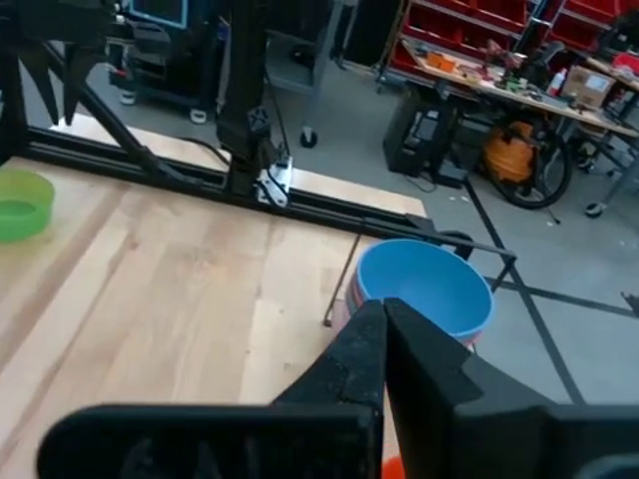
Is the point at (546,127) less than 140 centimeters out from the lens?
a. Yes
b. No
b
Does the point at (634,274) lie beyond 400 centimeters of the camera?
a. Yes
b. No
b
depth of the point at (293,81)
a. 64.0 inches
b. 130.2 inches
b
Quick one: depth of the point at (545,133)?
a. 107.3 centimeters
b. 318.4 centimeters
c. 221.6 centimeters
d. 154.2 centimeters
b
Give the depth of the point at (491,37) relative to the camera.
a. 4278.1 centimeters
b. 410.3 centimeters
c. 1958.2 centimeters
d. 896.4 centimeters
b
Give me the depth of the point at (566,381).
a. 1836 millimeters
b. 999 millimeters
a
